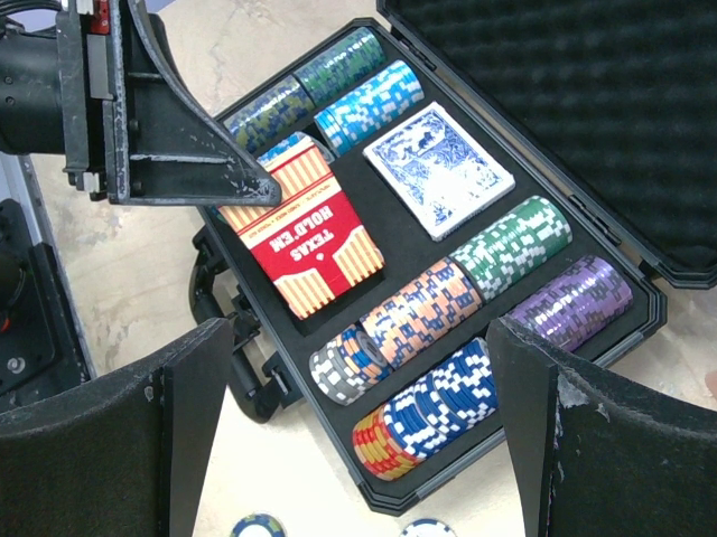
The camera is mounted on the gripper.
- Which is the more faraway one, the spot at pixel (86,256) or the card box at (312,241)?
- The spot at pixel (86,256) is farther.
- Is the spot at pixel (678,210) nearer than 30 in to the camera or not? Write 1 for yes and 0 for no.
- 1
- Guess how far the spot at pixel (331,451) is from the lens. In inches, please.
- Depth: 13.3 in.
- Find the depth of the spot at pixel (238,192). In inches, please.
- It's about 10.6 in away.
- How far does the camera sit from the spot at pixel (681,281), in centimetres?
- About 27.1 cm from the camera.
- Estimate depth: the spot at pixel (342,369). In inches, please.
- 11.4 in from the camera.
